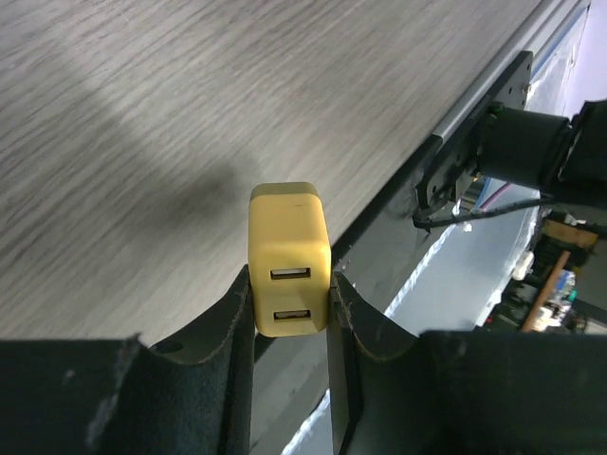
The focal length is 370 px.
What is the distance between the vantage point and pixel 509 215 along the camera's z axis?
565 mm

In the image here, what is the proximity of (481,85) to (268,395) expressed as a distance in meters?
0.30

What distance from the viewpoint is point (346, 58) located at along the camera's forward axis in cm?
18.7

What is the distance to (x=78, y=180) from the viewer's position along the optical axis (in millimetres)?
117

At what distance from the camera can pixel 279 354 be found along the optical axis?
239 millimetres

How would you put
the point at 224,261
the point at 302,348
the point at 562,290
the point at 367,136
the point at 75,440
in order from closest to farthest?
the point at 75,440 < the point at 224,261 < the point at 367,136 < the point at 302,348 < the point at 562,290

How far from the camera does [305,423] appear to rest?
30.1 centimetres

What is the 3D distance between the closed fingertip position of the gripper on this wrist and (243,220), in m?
0.04

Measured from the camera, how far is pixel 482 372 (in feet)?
0.11

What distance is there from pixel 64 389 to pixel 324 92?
176 millimetres

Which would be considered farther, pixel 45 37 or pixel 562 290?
pixel 562 290

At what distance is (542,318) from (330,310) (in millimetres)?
2032

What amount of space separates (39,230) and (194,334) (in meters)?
0.07

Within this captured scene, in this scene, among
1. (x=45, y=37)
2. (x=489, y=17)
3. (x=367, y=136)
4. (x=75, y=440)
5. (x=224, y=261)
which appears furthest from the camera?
(x=489, y=17)

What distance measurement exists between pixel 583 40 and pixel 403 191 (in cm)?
44.4

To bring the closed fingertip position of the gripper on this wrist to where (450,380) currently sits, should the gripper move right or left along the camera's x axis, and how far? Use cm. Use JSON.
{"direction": "right", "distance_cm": 1.7}

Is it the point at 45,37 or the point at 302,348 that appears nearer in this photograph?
the point at 45,37

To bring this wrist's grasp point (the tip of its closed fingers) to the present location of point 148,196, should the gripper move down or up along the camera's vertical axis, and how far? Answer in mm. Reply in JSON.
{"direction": "up", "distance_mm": 30}

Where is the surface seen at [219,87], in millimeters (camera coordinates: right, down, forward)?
(-32, -54, 142)

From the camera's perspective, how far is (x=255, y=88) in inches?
6.05

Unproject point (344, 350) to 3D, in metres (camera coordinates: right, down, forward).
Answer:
(0.009, 0.026, 0.079)

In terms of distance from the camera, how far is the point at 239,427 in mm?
80

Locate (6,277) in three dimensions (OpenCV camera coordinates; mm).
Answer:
(-91, 15, 112)

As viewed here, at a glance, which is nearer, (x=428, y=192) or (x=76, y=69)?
(x=76, y=69)

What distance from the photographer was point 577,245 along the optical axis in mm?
1983

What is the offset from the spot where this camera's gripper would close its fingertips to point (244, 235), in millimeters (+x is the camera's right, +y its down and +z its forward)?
(-26, -15, 30)

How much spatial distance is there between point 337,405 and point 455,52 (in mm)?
267
